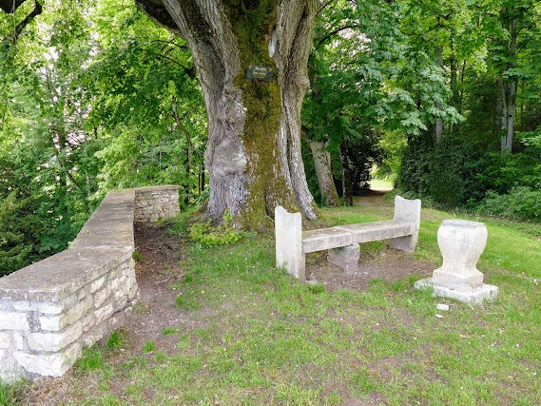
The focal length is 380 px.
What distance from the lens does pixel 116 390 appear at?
109 inches

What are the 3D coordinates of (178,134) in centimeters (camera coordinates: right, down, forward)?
(-382, -283, 1556)

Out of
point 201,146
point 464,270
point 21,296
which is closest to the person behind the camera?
point 21,296

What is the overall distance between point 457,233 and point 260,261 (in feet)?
8.28

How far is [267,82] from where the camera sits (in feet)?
20.4

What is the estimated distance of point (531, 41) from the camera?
13.0 metres

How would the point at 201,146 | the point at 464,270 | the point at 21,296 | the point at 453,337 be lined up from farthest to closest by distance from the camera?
the point at 201,146 → the point at 464,270 → the point at 453,337 → the point at 21,296

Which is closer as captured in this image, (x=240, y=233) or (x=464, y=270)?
(x=464, y=270)

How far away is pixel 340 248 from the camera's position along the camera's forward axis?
5341 mm

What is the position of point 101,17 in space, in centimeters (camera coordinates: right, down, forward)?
(-506, -554, 1122)

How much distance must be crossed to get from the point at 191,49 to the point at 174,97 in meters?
6.04

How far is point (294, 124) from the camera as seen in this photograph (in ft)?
22.9

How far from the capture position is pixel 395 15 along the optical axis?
762 centimetres

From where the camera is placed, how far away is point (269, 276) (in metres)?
4.86

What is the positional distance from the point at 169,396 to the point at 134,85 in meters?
9.13

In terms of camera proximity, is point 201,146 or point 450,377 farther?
point 201,146

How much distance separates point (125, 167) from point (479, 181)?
1286cm

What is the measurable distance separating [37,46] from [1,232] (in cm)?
749

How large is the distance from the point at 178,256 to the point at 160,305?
5.22 feet

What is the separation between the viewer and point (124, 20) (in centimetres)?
1018

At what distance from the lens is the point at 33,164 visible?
16.4 meters

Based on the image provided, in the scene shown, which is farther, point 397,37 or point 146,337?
point 397,37

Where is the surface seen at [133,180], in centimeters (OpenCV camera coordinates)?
(-500, -83, 1371)
